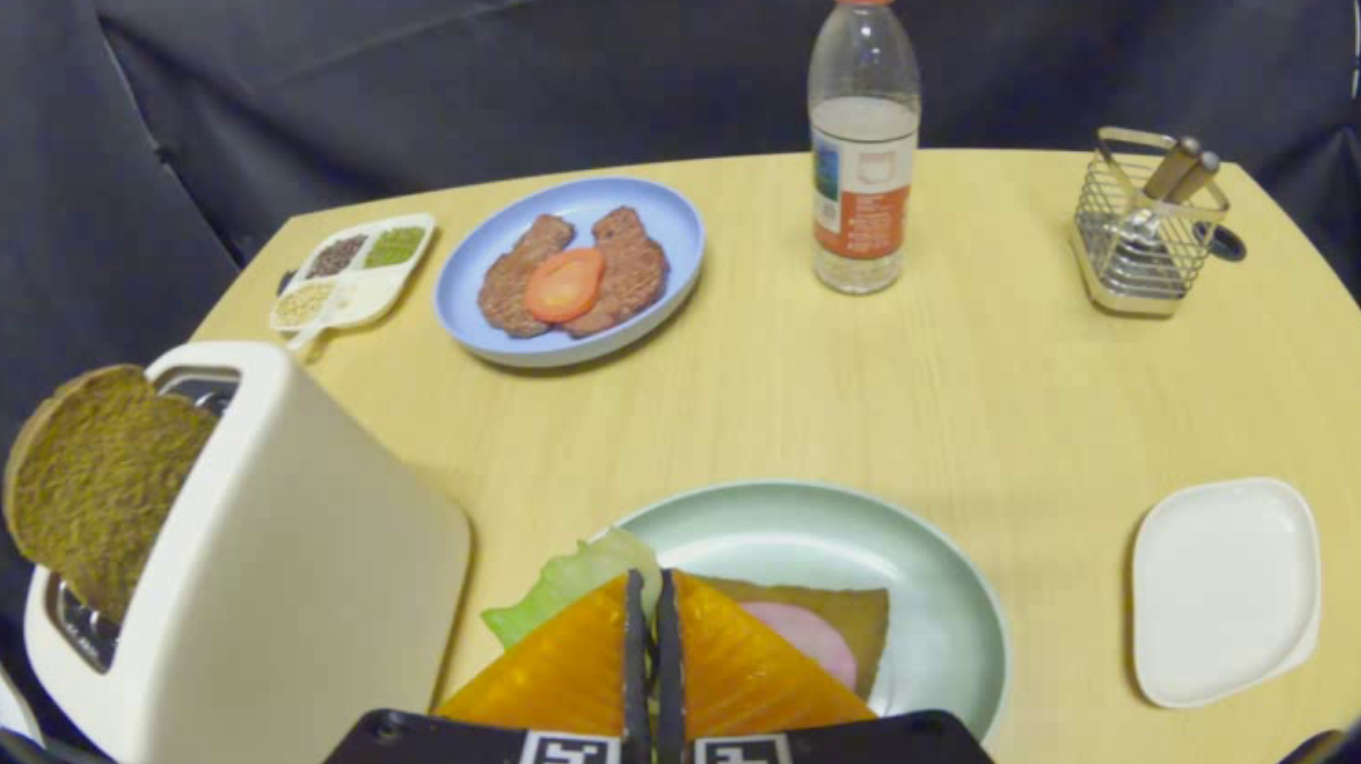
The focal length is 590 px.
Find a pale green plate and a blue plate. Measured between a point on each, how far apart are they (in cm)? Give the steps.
Pale green plate: pixel (807, 535), depth ≈ 23.8 cm
Blue plate: pixel (588, 197), depth ≈ 48.6 cm
Gap across the image ≈ 26.3 cm
Depth gap = 48.6 − 23.8 = 24.8 cm
Distance = √(gap across the image² + depth gap²) = √(26.3² + 24.8²) = 36.1 cm
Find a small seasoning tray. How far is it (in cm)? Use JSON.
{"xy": [353, 274], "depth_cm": 47.3}
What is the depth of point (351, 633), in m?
0.17
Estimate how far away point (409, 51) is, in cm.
57.7
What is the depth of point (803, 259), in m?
0.41
